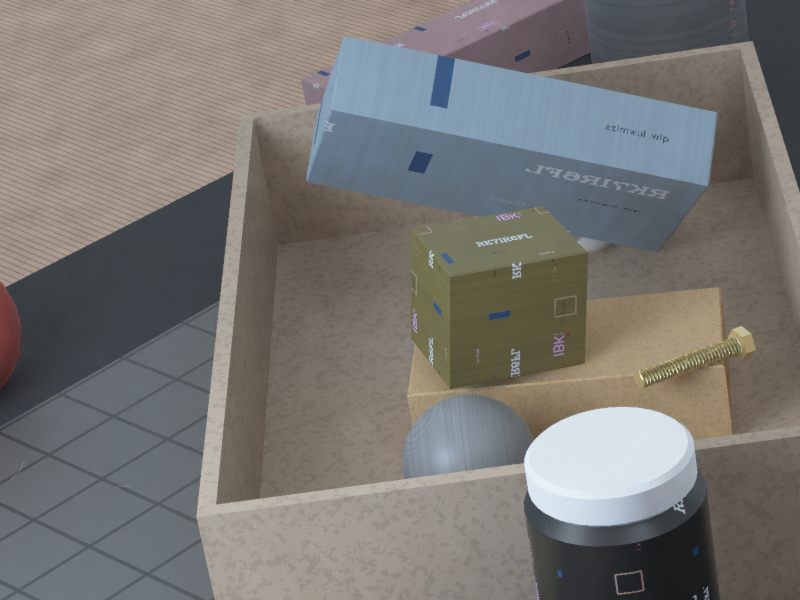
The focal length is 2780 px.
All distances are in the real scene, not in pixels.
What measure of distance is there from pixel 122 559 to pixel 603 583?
0.279 metres

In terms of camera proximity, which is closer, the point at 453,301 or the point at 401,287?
the point at 453,301

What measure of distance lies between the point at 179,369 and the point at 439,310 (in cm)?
20.5

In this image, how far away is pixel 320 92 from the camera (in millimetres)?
1519

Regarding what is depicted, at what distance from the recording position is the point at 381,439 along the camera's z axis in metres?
1.243

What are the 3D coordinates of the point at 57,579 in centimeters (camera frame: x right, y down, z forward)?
(-14.6, 11.9, 118.7)

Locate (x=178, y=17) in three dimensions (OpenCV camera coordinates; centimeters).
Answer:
(-27.2, -34.7, 341.4)

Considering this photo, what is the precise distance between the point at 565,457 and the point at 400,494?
90 millimetres

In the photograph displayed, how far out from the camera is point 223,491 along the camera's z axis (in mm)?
1102

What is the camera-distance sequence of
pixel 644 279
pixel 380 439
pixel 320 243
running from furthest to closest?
1. pixel 320 243
2. pixel 644 279
3. pixel 380 439

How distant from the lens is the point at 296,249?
1.425 metres

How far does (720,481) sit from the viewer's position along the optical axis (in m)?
1.064

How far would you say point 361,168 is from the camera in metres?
1.317

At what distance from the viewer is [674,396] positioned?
1189 millimetres

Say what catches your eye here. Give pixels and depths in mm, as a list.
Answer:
- box [498, 296]: 1167 mm

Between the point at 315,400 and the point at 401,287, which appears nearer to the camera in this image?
the point at 315,400

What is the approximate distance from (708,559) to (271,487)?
0.891 ft

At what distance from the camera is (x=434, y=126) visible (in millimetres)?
1260
